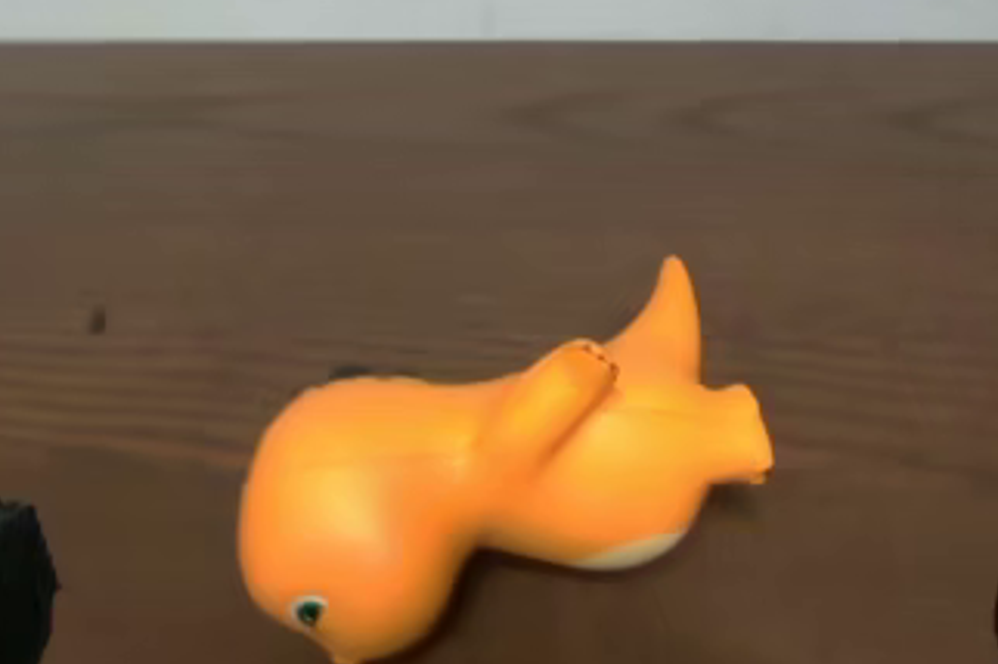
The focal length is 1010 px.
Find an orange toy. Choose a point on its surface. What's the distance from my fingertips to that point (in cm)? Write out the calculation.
Where the fingertips would meet: pixel (500, 556), depth ≈ 9.5 cm
Orange toy: pixel (553, 463), depth ≈ 25.0 cm
Ahead = object depth − fingertip depth = 25.0 − 9.5 = 15.5 cm
Right of the fingertips ≈ 1.2 cm
Down from the fingertips ≈ 3.2 cm
Total distance = √(ahead² + right² + down²) = √(15.5² + 1.2² + 3.2²) = 15.9 cm
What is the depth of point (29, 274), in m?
0.423
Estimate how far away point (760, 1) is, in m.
0.591
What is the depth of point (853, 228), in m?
0.437
